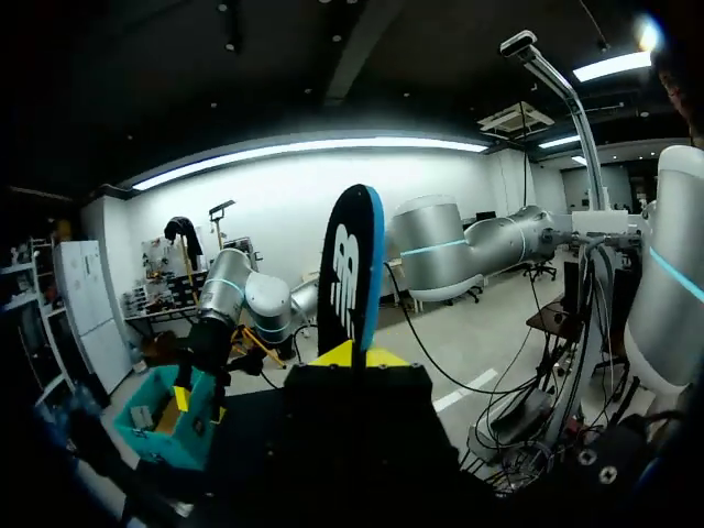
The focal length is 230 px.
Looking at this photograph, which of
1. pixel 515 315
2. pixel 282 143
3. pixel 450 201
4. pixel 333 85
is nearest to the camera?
pixel 450 201

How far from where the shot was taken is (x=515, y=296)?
2.768 metres

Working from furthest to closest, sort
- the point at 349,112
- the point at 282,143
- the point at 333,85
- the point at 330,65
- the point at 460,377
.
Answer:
the point at 349,112 → the point at 282,143 → the point at 333,85 → the point at 330,65 → the point at 460,377

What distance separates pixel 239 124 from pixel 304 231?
179.3 centimetres

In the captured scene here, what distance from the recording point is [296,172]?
299.5 centimetres

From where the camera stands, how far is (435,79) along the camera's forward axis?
7.578 feet

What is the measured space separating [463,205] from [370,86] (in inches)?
101.82

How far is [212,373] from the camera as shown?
0.322m

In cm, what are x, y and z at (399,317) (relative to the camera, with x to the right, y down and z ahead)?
(57.8, 77.7, 301.2)

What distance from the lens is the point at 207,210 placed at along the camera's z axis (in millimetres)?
2686

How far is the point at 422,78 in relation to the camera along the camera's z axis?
230.8 centimetres

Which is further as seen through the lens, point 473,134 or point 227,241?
point 473,134

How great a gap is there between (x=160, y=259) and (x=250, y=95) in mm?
2634

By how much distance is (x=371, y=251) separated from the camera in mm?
110

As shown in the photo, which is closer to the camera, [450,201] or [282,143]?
[450,201]

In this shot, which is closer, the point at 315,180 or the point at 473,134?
the point at 315,180

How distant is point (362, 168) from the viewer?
3.246m

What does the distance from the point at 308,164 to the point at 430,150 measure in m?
2.083

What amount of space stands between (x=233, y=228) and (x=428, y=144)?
317.0 centimetres

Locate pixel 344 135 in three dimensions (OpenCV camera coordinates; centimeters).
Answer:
(-16.2, -167.9, 283.7)

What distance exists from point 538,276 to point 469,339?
2.490 metres

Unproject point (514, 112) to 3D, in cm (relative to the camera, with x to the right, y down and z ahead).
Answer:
(226.1, -210.7, 224.7)

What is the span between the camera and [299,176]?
3014 mm
